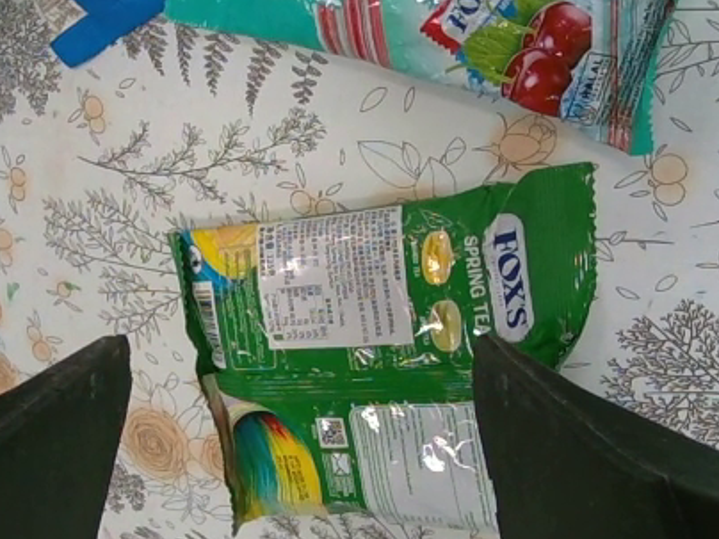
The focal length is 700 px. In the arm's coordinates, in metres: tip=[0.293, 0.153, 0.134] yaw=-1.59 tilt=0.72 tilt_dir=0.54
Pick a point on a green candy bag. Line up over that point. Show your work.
Green candy bag: at (333, 326)
Spot straight below the gripper: (430, 242)
Gap right in the image ~ -0.033 m
Gap up in the image ~ -0.035 m
Image right, in the arm's axes = (cos(yaw), sin(yaw)) = (cos(-1.59), sin(-1.59)) = (-0.019, -1.000)
Image up, in the arm's axes = (-sin(yaw), cos(yaw)) = (1.000, -0.019)
Move = gap right * image right + gap up * image up = -0.033 * (-0.019, -1.000) + (-0.035) * (1.000, -0.019) = (-0.034, 0.034) m
Target = tip + move = (0.293, 0.153) + (-0.034, 0.034) = (0.259, 0.187) m
Length of the move = sqrt((-0.034)**2 + 0.034**2) = 0.048 m
Lined up before moving (within 0.02 m)? 0.048 >= 0.02, so no
